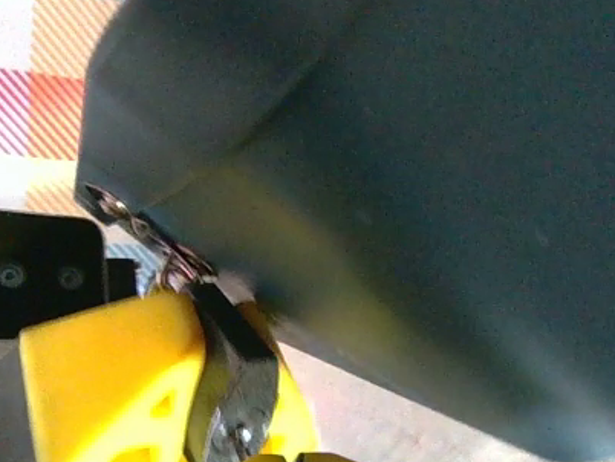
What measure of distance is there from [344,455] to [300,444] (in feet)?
0.604

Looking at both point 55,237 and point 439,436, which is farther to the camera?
point 439,436

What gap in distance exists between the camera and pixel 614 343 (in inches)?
2.82

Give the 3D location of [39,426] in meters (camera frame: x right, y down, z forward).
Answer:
(-0.047, 0.034, 0.103)

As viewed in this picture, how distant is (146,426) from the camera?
103 millimetres

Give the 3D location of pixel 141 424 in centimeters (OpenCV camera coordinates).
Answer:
(-2.9, 3.4, 10.3)

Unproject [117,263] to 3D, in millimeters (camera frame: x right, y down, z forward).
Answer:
(-65, 11, 203)

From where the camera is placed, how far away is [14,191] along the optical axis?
624mm

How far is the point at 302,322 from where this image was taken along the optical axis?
0.362ft

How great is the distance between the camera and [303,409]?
0.126 meters

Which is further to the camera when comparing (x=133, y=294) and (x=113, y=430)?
(x=133, y=294)

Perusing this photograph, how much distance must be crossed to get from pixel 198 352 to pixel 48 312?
93 mm

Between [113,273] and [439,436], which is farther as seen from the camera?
[439,436]

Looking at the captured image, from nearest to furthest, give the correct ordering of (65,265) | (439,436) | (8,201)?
(65,265) < (439,436) < (8,201)

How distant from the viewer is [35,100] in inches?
24.61

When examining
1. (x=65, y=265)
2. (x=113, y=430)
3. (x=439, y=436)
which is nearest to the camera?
(x=113, y=430)

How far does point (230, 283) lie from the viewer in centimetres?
12.3

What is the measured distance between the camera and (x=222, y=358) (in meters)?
0.106

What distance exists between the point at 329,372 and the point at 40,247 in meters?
0.177

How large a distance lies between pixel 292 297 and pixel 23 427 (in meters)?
0.056

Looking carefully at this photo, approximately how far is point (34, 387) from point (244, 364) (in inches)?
1.56

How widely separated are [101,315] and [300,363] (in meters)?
0.248

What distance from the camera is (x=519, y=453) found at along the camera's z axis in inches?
7.56
